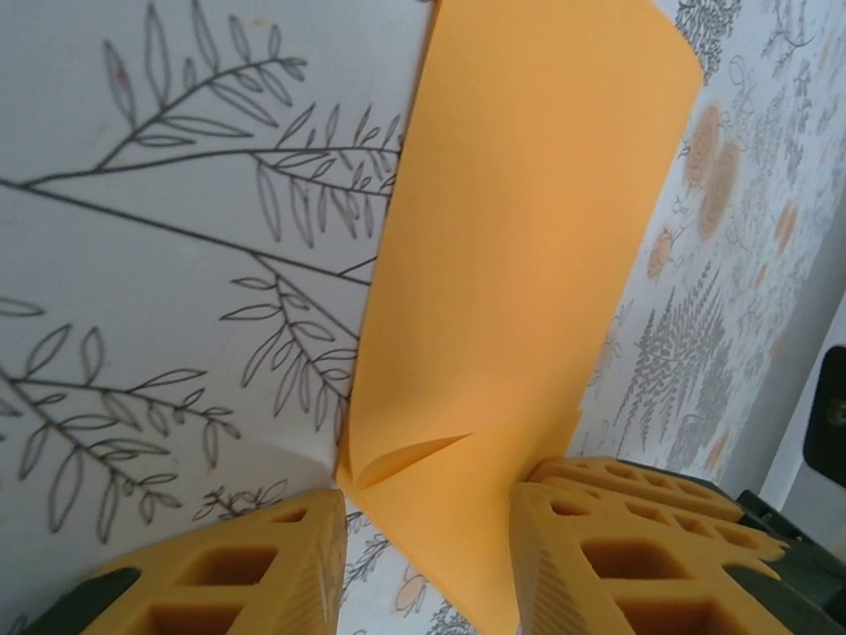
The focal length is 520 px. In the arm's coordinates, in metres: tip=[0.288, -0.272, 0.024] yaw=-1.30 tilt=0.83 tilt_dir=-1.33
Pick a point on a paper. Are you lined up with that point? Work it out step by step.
Paper: at (528, 263)
Going straight down, the gripper lands at: (375, 475)
Offset right in the image: about 0.045 m
Offset up in the image: about 0.031 m
Image right, in the arm's axes = (cos(yaw), sin(yaw)) = (cos(-1.30), sin(-1.30)) = (0.267, -0.964)
Image up, in the arm's axes = (-sin(yaw), cos(yaw)) = (0.964, 0.267)
Move = offset right * image right + offset up * image up = 0.045 * (0.267, -0.964) + 0.031 * (0.964, 0.267) = (0.042, -0.035) m
Target = tip + move = (0.288, -0.272) + (0.042, -0.035) = (0.330, -0.307) m
Length of the move = sqrt(0.042^2 + (-0.035)^2) = 0.055 m
Lined up (within 0.02 m)? 0.055 >= 0.02, so no
